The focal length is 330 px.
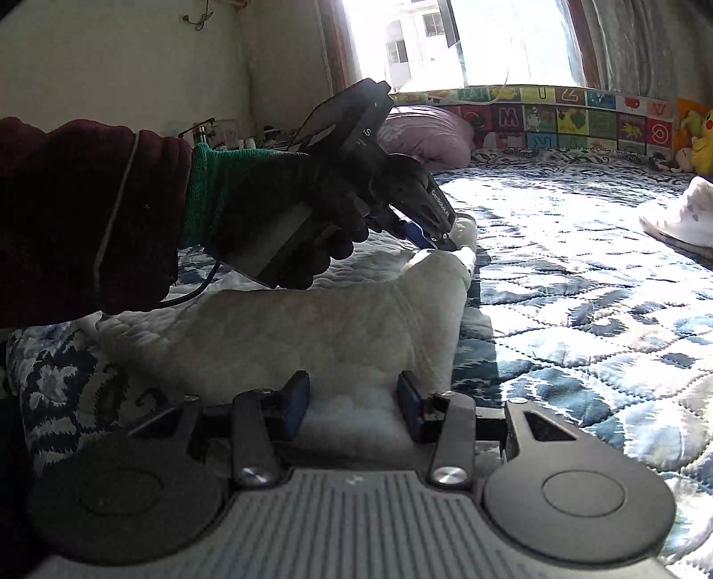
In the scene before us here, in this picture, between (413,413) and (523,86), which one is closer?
(413,413)

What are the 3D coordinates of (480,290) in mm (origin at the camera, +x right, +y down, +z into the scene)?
(104, -9, 252)

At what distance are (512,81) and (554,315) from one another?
1669 mm

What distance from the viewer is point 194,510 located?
0.143ft

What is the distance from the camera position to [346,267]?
0.971ft

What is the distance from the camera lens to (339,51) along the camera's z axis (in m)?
1.636

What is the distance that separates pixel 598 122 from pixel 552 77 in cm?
33.2

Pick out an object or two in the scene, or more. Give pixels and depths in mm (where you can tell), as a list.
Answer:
- alphabet foam mat (556, 116): 1223 mm
- bright window (468, 40)
- garment (311, 329): 183 mm

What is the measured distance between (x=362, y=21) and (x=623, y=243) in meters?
2.058

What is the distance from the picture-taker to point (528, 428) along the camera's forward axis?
0.069 meters

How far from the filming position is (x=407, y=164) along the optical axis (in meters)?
0.237

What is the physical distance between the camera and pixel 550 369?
0.156m

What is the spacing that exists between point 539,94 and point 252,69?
1.951 metres

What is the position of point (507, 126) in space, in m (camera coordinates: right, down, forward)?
(0.802, -0.894, 1.397)

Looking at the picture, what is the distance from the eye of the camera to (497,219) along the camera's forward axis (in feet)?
1.415

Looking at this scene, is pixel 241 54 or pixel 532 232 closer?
pixel 532 232

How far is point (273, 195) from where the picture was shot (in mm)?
212

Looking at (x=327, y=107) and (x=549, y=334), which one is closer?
(x=549, y=334)
